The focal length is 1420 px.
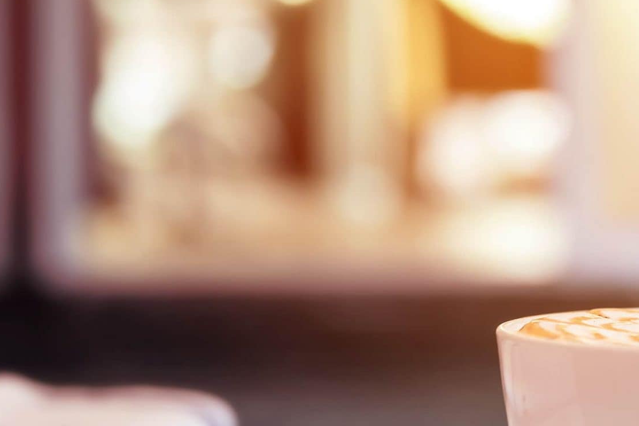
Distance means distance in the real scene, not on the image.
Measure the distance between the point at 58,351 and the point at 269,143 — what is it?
379cm

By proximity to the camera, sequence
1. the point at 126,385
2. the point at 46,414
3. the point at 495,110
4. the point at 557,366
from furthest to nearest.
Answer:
the point at 495,110
the point at 126,385
the point at 46,414
the point at 557,366

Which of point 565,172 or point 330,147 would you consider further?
point 330,147

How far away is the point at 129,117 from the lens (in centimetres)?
595

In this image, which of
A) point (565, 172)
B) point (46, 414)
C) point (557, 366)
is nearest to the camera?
point (557, 366)

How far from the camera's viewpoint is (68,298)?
3916 mm

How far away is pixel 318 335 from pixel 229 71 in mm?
3130

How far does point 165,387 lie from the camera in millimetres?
2751

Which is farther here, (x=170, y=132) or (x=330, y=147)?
(x=330, y=147)

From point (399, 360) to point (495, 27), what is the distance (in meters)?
4.07

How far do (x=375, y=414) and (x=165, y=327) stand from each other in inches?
46.4

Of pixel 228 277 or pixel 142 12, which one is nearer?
pixel 228 277

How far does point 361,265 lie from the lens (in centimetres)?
392

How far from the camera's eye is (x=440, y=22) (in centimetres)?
703

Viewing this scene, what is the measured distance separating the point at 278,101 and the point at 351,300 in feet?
10.6

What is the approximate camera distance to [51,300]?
390 cm

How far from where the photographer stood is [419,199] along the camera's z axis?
694 centimetres

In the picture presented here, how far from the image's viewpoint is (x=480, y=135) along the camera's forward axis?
678cm

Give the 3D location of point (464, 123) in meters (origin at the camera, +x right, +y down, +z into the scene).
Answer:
(0.70, -0.43, 6.81)

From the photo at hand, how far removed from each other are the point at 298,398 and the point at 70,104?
5.53 feet

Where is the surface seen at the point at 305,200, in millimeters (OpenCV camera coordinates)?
(-65, -56, 6568)

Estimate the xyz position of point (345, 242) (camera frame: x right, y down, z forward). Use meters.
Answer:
(0.09, 0.10, 4.67)

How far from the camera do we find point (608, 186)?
12.7 feet
